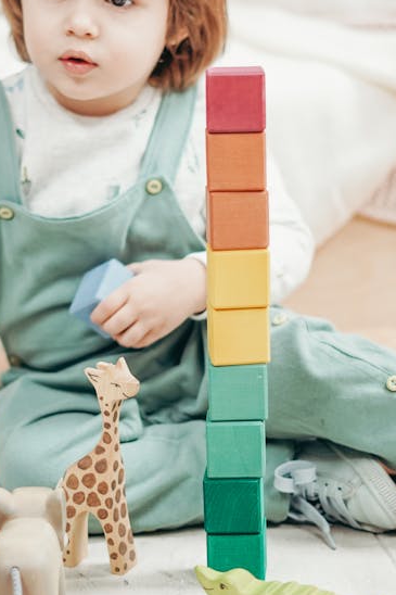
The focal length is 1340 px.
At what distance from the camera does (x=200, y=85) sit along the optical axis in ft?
3.72

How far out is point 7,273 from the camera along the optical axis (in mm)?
1106

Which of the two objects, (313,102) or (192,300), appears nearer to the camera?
(192,300)

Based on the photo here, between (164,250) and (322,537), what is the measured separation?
0.85 ft

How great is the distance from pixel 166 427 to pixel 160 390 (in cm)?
4

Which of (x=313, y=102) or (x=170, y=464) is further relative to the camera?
(x=313, y=102)

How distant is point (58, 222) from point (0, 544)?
1.02ft

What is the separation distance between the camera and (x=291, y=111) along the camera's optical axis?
133 centimetres

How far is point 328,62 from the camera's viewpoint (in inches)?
54.0

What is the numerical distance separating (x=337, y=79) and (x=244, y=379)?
0.58 m

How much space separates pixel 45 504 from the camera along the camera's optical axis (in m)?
0.92

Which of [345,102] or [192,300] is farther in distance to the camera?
[345,102]

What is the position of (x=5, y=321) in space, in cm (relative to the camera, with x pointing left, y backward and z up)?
(16, -112, -2)

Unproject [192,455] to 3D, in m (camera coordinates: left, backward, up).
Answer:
(0.00, -1.04, -0.12)

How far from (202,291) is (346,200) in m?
0.36

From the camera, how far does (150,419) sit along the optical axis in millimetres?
1104

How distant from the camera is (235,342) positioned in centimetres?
85

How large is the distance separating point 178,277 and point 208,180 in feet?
0.69

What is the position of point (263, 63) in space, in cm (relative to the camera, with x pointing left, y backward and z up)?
(-7, -138, 24)

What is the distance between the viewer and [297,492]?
104 centimetres

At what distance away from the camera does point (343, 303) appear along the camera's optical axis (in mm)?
1383
